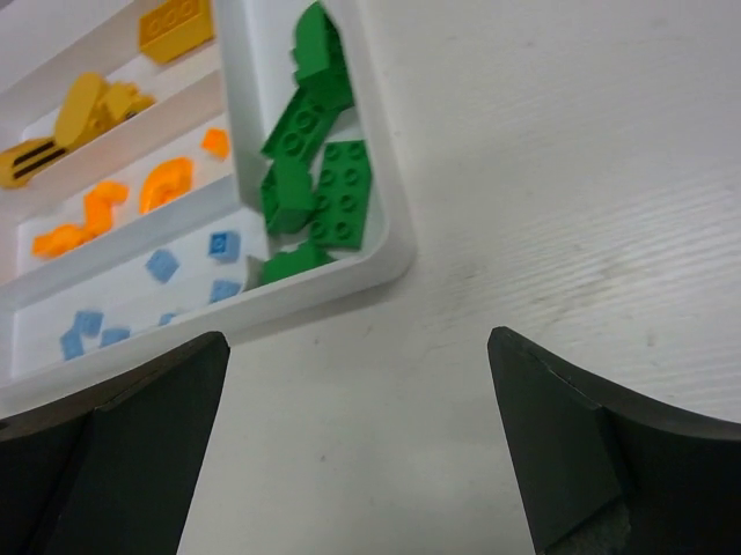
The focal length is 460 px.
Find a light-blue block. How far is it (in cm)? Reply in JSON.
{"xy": [163, 263], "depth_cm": 30.5}
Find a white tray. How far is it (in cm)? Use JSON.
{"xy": [248, 64], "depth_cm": 31.7}
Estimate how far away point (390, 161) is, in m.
0.256
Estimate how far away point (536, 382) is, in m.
0.106
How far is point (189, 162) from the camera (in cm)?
32.2
